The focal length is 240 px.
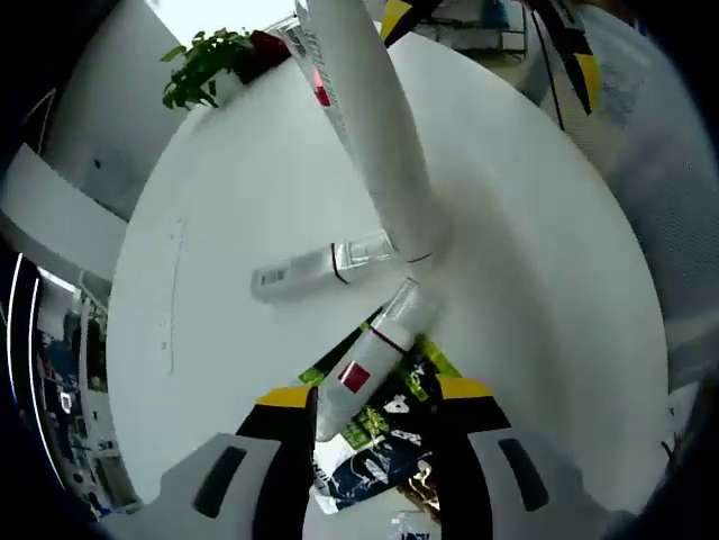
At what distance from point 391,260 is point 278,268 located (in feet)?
0.29

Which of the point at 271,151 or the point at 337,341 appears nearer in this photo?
the point at 337,341

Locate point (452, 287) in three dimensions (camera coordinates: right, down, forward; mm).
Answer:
(64, 13, 165)

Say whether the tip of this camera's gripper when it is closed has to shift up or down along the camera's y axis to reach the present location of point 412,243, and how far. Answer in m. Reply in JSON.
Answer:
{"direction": "up", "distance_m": 0.064}

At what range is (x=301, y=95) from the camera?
364 millimetres

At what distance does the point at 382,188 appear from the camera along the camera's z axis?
3.24 inches

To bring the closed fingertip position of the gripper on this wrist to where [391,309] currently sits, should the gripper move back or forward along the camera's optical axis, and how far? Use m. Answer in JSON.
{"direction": "forward", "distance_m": 0.024}

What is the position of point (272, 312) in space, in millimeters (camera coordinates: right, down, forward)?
(-84, 39, 205)

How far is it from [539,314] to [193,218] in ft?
1.55

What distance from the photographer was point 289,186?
25.9 centimetres

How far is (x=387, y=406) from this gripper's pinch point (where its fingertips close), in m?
0.05

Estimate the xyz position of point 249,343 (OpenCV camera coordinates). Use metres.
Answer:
(-0.110, 0.070, 0.202)

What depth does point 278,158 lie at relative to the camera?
29.2 cm

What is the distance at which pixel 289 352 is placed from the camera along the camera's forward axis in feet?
0.61

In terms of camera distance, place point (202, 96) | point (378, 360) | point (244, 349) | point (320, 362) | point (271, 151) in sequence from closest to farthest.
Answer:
point (378, 360)
point (320, 362)
point (244, 349)
point (271, 151)
point (202, 96)

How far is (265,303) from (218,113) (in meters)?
0.78

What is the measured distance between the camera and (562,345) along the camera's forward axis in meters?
0.12

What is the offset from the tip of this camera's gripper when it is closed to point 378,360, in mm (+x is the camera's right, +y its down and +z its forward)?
(11, 2, 8)

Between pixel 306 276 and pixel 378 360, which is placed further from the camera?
pixel 306 276

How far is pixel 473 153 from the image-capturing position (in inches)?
7.79

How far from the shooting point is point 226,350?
0.21m

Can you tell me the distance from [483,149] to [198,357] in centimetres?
39.1

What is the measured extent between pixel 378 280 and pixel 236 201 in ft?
0.78

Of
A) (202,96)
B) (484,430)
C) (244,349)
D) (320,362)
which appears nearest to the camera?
(484,430)

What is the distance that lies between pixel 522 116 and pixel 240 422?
1.512ft

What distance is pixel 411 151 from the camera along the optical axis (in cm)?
6.8

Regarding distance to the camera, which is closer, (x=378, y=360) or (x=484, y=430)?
(x=484, y=430)
